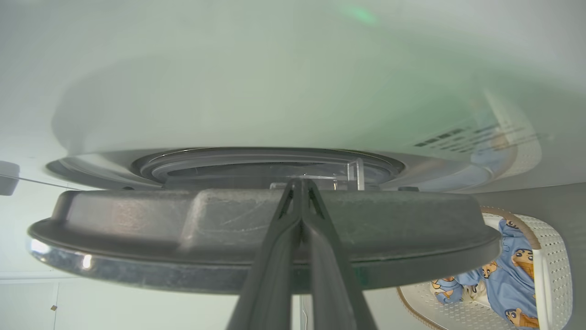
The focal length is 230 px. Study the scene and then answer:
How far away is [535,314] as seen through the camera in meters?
0.294

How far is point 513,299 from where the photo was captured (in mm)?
318

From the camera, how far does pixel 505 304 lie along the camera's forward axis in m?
0.326

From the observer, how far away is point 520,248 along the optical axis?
326 millimetres

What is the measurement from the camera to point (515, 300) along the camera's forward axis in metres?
0.316
